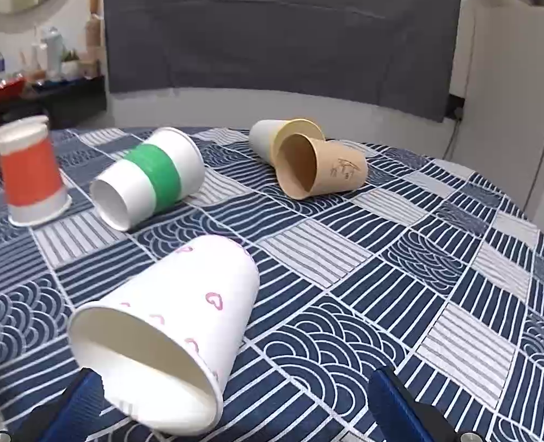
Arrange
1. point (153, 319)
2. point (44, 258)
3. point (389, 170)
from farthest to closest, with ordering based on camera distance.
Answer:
point (389, 170), point (44, 258), point (153, 319)

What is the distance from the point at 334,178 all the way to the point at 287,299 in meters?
0.16

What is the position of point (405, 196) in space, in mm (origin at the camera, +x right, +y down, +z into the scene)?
(170, -35, 404)

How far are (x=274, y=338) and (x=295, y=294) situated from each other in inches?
1.71

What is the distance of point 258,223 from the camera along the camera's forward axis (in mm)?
304

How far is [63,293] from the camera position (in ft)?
0.66

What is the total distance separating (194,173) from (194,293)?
193 mm

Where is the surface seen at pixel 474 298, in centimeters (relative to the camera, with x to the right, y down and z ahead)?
(17.8, 5.8, 24.8)

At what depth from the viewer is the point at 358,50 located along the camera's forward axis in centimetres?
94.3

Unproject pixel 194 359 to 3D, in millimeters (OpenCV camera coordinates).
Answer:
(-25, 46, 103)

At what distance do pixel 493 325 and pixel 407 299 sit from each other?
0.272ft

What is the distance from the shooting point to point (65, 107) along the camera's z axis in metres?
0.82

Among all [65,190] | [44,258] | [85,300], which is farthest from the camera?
[65,190]

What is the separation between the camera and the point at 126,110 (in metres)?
1.07

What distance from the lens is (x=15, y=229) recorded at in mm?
265

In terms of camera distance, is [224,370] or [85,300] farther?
[85,300]

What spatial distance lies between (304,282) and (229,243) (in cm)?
8.1

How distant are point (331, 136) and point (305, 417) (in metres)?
1.04

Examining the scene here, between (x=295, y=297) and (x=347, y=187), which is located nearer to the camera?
(x=295, y=297)

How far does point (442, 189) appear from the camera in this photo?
1.523 ft

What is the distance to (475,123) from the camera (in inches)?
36.99

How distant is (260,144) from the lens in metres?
0.41

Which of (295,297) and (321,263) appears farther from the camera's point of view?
(321,263)
